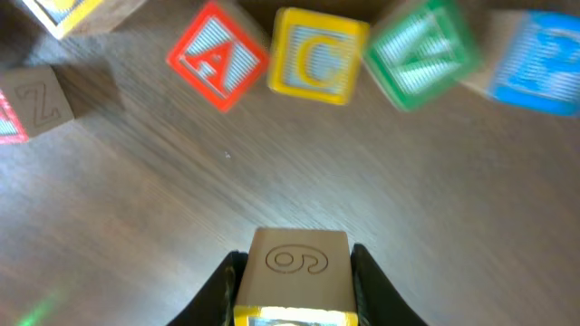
[request] Is the small cube at 34,108 over to the right of my hand?
[reply] No
[request] which way does the small cube at 34,108 move in the image to get to the green-bordered cube at 421,55, up or down?
[reply] Up
[request] If the small cube at 34,108 were picked up and set down at the green-bordered cube at 421,55, which way would it have moved across the image: left or right?
[reply] Right
[request] do the fingertips undershoot the small cube at 34,108 when the gripper goes 10 cm forward?
[reply] No
[request] Would the gripper fingertips overshoot the green-bordered cube at 421,55 given a forward move of 2.7 cm?
[reply] No
